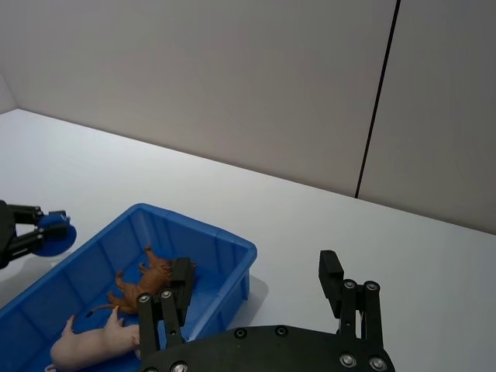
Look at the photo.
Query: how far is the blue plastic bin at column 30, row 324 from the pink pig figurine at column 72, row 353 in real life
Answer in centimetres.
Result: 5 cm
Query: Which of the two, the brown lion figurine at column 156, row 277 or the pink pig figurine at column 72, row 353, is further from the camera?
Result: the brown lion figurine
